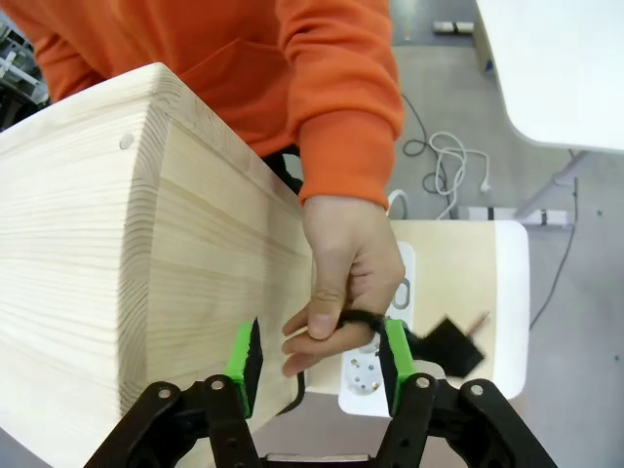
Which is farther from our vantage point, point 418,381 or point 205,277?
point 205,277

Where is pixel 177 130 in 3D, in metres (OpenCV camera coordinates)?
(-0.063, -0.052, 0.150)

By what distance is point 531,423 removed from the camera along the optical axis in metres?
1.033

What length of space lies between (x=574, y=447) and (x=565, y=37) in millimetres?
1438

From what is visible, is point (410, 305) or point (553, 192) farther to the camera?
point (553, 192)

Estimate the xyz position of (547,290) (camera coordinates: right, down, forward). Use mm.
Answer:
(896, 184, 1130)

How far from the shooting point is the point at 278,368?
28.6cm

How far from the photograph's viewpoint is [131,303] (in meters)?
0.124

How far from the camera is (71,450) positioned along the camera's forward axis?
0.379 feet

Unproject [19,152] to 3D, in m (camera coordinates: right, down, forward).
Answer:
(-0.177, -0.054, 0.155)

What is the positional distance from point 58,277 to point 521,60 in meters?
0.624

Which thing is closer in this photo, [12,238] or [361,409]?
[12,238]

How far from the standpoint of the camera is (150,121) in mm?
133

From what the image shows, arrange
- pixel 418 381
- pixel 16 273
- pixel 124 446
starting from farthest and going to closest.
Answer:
pixel 16 273 → pixel 418 381 → pixel 124 446

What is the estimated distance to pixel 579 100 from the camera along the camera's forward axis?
15.95 inches

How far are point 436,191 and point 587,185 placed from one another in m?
0.699

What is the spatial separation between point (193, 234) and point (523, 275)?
343 mm

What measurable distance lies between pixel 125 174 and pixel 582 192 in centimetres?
159.5

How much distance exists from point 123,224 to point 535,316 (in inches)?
54.46

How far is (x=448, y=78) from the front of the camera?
1.389 metres

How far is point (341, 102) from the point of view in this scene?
22.0cm

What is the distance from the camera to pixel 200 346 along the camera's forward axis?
0.565 feet

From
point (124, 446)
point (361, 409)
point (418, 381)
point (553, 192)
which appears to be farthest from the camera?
point (553, 192)
